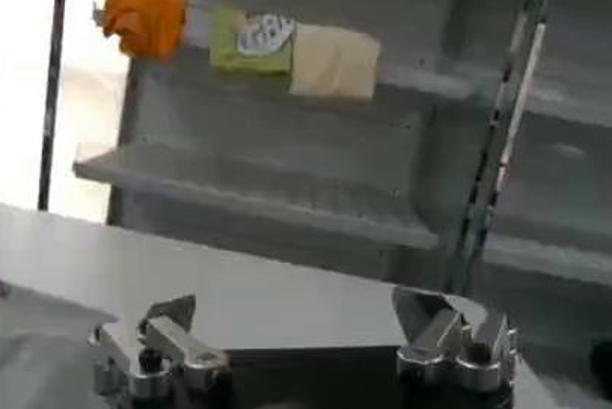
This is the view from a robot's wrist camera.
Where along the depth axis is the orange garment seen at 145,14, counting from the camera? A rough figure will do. Depth: 1.12m.
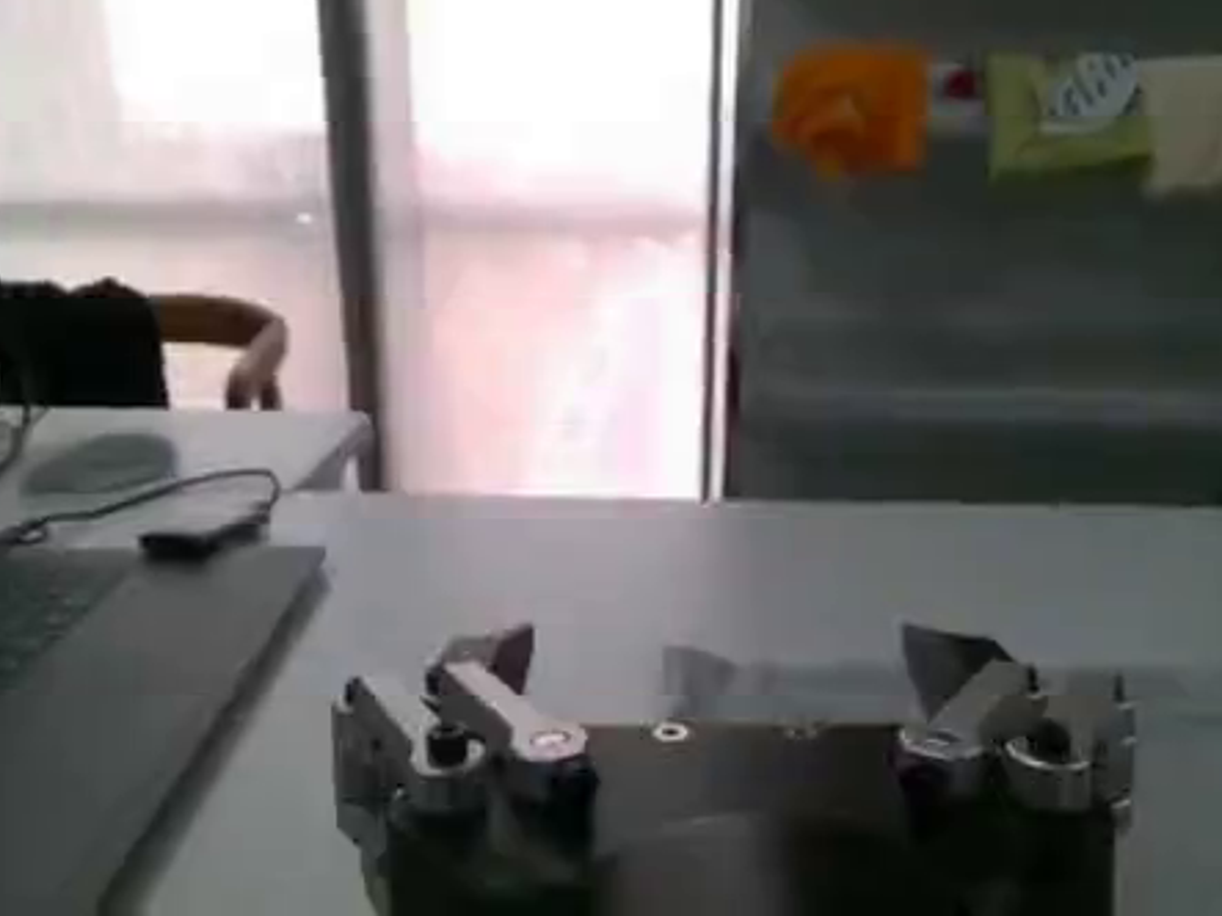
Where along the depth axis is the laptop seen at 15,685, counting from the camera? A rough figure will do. Depth: 0.40m.
